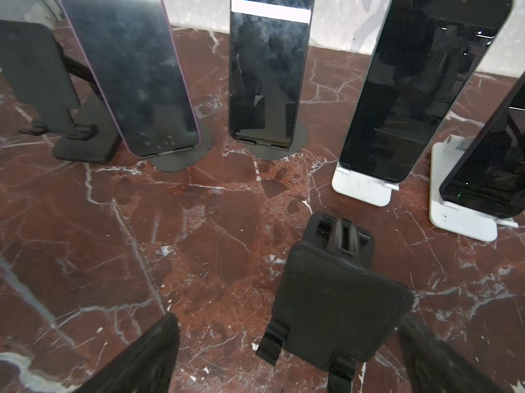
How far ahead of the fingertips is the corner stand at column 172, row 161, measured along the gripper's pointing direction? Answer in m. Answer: 0.199 m.
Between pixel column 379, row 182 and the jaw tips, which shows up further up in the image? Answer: Pixel column 379, row 182.
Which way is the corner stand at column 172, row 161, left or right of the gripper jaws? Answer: Left.
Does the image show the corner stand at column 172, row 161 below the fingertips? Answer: No.
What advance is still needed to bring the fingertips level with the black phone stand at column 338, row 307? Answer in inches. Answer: 0.9 in.
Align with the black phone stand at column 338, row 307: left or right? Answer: Right.
